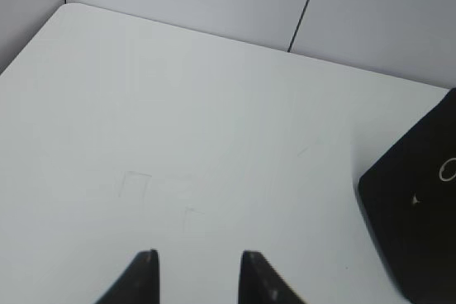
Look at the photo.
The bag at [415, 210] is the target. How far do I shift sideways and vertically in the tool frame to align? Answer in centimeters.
Move the gripper 19.9 centimetres to the right and 9.1 centimetres down.
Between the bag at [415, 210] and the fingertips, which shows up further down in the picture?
The fingertips are further down in the picture.
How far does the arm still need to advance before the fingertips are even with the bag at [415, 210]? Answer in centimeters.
Approximately 24.0 centimetres.
